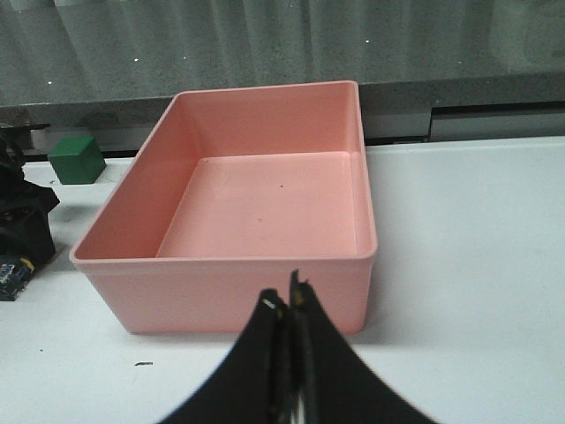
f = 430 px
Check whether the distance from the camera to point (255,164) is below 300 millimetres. nope
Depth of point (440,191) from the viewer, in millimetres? I'd say 522 millimetres.
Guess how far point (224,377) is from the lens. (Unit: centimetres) It's about 7.4 centimetres away.
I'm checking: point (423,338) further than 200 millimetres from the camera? yep
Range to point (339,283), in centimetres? About 33.0 centimetres.
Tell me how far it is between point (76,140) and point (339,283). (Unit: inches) About 18.4 inches apart.
